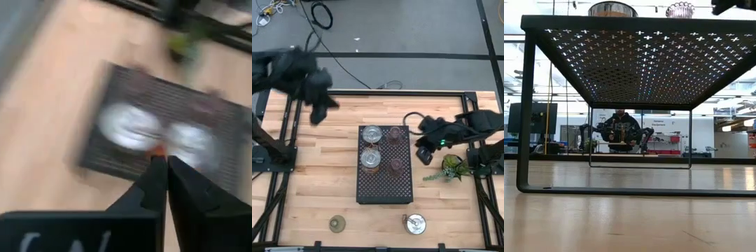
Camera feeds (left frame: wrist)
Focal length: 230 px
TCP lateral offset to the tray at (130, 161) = Left 0.040 metres.
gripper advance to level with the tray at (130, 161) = 0.255 metres.
